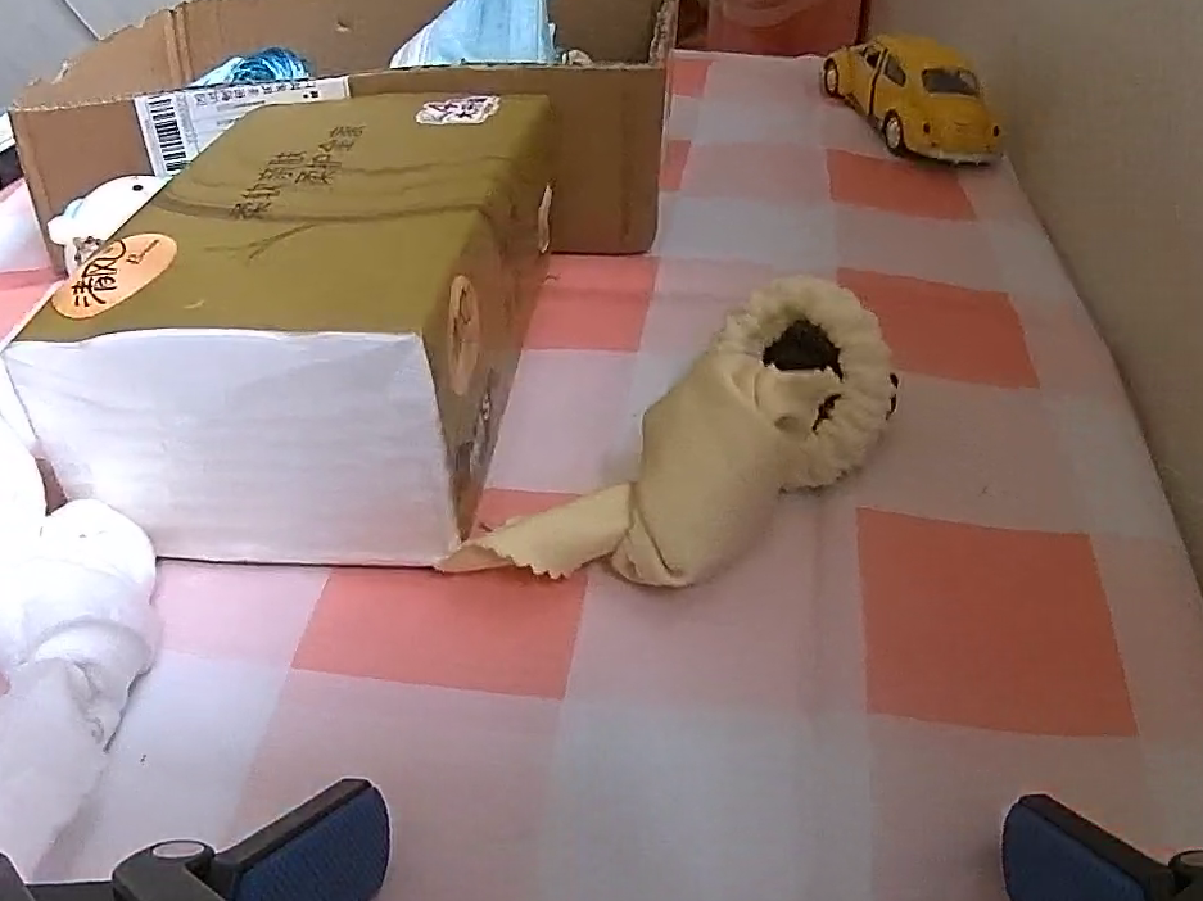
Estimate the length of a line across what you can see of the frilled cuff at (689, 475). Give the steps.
Actual size ≈ 3.3 cm
Endpoints: (640, 419), (750, 545)
Apparent size = √((750 − 640)² + (545 − 419)²) = 167 px
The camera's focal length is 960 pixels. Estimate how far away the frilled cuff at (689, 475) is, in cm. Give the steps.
Distance = focal length × actual size / apparent size = 960 × 3.3 / 167 = 19.0 cm
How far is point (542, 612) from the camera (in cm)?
18.8
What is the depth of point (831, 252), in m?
0.300
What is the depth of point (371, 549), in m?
0.188
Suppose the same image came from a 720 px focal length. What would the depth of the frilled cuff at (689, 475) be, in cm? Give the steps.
Distance = focal length × actual size / apparent size = 720 × 3.3 / 167 = 14.2 cm
